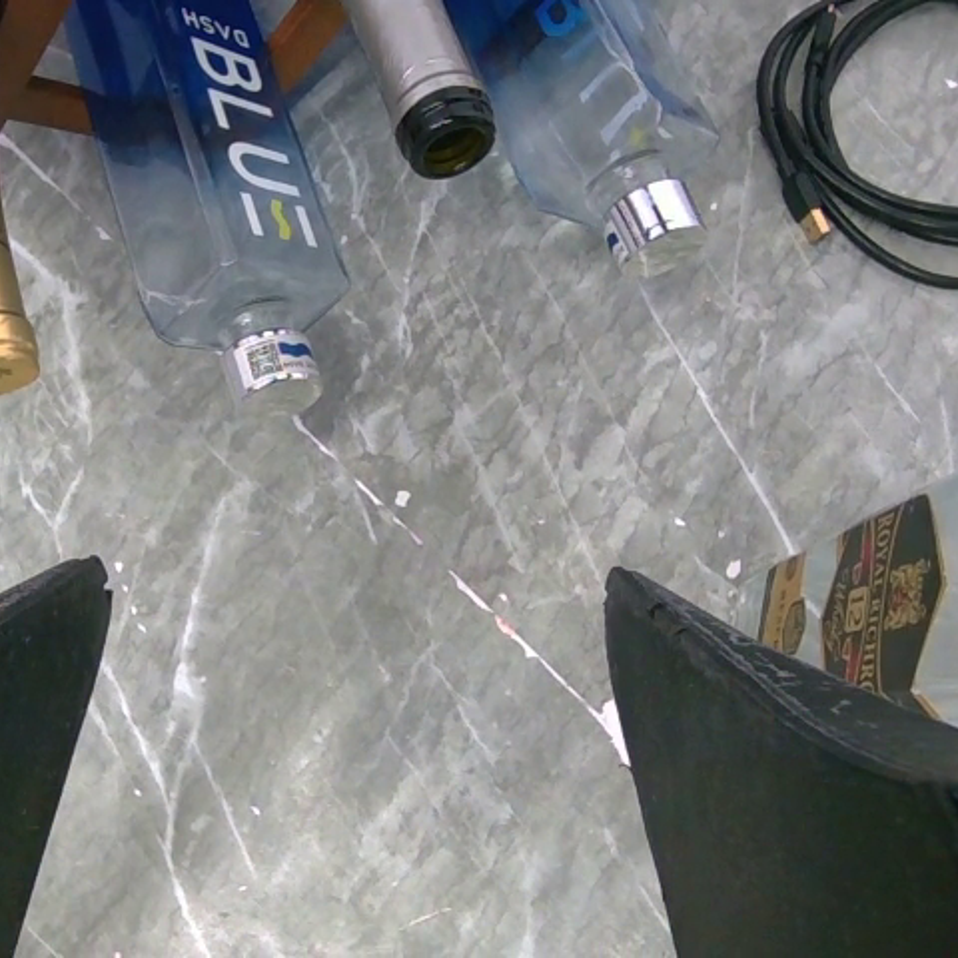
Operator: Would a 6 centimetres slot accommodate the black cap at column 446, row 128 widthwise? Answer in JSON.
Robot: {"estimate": true}
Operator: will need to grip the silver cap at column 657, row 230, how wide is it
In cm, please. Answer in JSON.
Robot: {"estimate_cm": 3.2}
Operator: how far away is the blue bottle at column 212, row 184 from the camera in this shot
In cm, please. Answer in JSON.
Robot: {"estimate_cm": 30.4}
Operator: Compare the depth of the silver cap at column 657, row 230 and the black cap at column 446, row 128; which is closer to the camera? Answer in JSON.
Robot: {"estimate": "black cap"}
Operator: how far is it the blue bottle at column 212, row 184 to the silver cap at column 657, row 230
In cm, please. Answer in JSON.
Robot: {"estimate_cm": 16.0}
